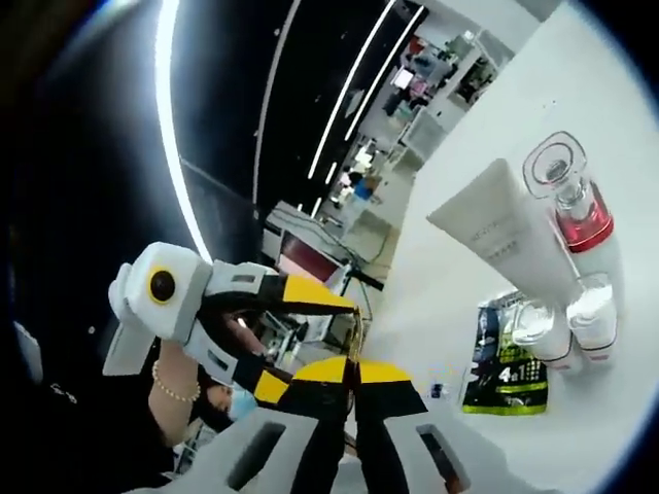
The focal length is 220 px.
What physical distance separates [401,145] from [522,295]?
8.831 feet

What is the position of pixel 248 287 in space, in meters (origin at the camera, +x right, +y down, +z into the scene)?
(-0.071, 0.024, 0.153)

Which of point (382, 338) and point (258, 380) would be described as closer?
point (258, 380)

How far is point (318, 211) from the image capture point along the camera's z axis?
5377 mm

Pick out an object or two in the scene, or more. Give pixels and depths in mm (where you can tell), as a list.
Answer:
- clear cap (571,205)
- green-black sachet (504,360): 173 mm
- white tube (504,242): 96 mm

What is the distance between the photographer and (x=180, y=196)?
173.1cm

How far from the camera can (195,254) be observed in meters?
0.15

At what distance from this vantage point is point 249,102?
2084mm

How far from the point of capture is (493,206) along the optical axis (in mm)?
86

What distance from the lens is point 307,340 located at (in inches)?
29.26

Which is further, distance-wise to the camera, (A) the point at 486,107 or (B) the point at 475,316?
(A) the point at 486,107

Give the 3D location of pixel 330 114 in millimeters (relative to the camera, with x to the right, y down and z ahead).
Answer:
(-287, -3147, 4083)

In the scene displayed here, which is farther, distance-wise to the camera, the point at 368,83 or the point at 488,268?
the point at 368,83

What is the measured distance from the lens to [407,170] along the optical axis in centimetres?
240.2

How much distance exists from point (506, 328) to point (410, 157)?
2487 mm

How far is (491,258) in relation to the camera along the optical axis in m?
0.11

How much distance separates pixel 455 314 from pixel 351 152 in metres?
5.27

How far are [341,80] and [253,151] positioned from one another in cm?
244.5
